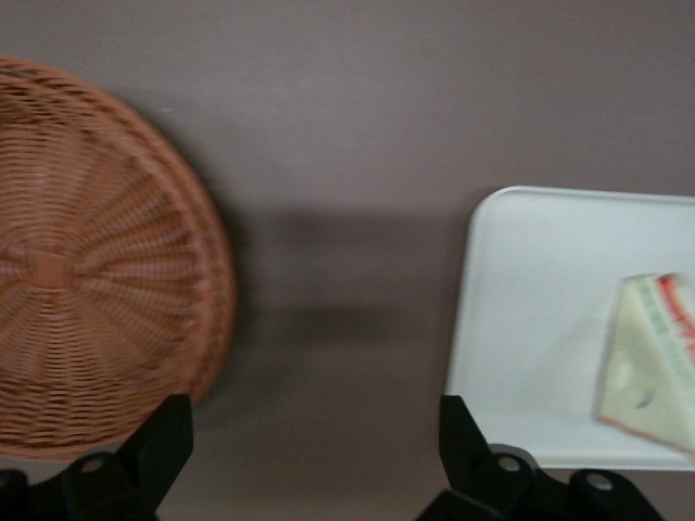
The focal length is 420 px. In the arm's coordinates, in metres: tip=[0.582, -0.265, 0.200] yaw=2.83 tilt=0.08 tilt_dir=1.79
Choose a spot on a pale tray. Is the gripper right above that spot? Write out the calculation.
Pale tray: at (531, 327)
Spot straight below the gripper: (324, 274)
Error right in the image ~ 0.183 m
Error up in the image ~ -0.053 m
Image right, in the arm's axes = (cos(yaw), sin(yaw)) = (cos(2.83), sin(2.83)) = (-0.952, 0.307)
Image up, in the arm's axes = (-sin(yaw), cos(yaw)) = (-0.307, -0.952)
Move = error right * image right + error up * image up = 0.183 * (-0.952, 0.307) + (-0.053) * (-0.307, -0.952) = (-0.158, 0.107) m
Goal = tip + move = (0.582, -0.265) + (-0.158, 0.107) = (0.424, -0.158) m
Length of the move = sqrt((-0.158)**2 + 0.107**2) = 0.191 m
Lined up (within 0.02 m)? 0.191 >= 0.02, so no
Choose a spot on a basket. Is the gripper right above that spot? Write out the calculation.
Basket: at (76, 271)
Spot straight below the gripper: (324, 274)
Error right in the image ~ -0.194 m
Error up in the image ~ 0.010 m
Image right, in the arm's axes = (cos(yaw), sin(yaw)) = (cos(2.83), sin(2.83)) = (-0.952, 0.307)
Image up, in the arm's axes = (-sin(yaw), cos(yaw)) = (-0.307, -0.952)
Move = error right * image right + error up * image up = -0.194 * (-0.952, 0.307) + 0.010 * (-0.307, -0.952) = (0.182, -0.069) m
Goal = tip + move = (0.582, -0.265) + (0.182, -0.069) = (0.764, -0.334) m
Length of the move = sqrt(0.182**2 + (-0.069)**2) = 0.195 m
Lined up (within 0.02 m)? 0.195 >= 0.02, so no
